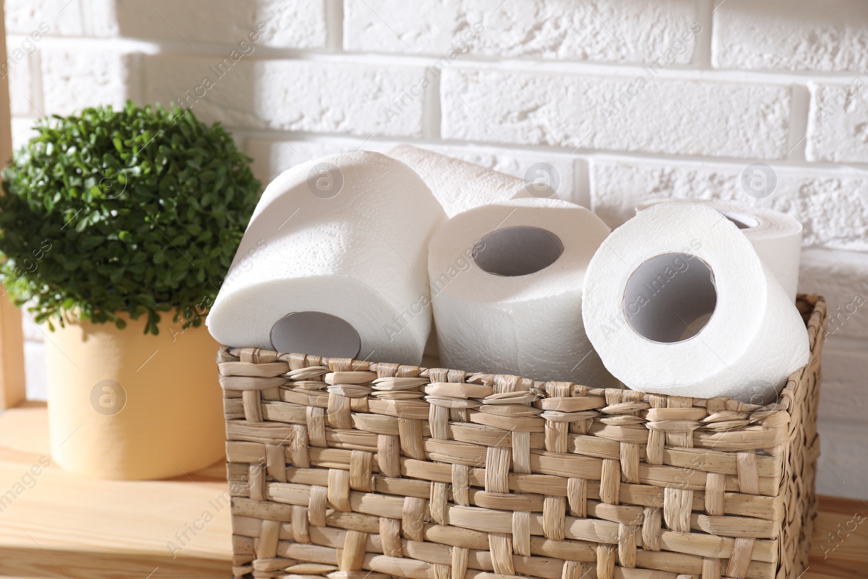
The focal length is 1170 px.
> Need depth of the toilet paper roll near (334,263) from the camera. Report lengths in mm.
561 mm.
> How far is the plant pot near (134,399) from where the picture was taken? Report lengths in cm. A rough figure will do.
70 cm.
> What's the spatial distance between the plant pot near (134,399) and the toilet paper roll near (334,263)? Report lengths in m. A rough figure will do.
0.21 m.
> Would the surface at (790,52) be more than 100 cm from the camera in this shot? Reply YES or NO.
NO.
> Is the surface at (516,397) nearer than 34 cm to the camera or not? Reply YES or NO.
NO.
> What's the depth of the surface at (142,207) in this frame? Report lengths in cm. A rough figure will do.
68 cm.
